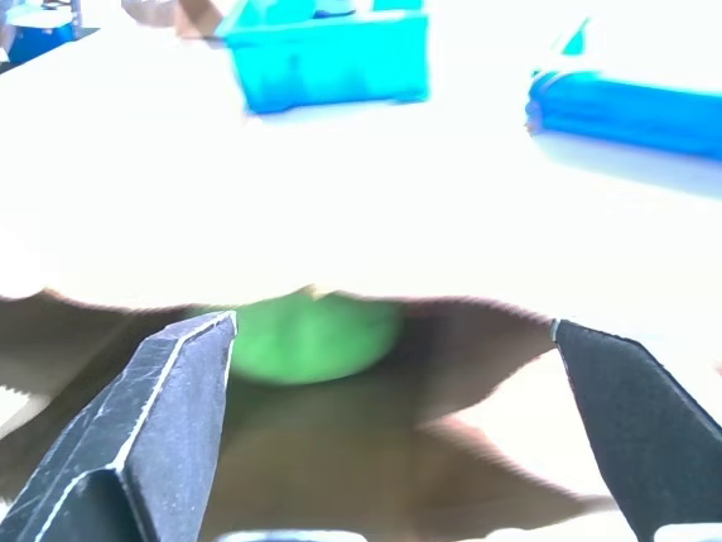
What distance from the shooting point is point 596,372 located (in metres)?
0.092

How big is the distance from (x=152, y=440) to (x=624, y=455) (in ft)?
0.241

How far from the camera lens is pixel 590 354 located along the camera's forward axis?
3.71 inches

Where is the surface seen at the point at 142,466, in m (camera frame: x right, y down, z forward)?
(-0.028, 0.025, 0.062)

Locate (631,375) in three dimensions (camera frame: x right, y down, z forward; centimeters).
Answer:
(4.4, 1.7, 8.1)

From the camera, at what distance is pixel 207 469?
0.273 ft

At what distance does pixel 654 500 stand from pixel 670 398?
0.054 feet

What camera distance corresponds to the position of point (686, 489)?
2.70 inches

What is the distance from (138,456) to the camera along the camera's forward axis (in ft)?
0.201

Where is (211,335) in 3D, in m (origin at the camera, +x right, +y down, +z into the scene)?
(-0.028, 0.012, 0.092)

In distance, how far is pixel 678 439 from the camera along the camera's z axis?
7.0cm

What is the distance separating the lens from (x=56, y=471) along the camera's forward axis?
5.8cm

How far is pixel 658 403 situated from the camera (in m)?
0.074

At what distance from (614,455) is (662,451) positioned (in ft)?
0.040

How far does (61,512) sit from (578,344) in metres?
0.089

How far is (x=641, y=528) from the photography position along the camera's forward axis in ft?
0.250
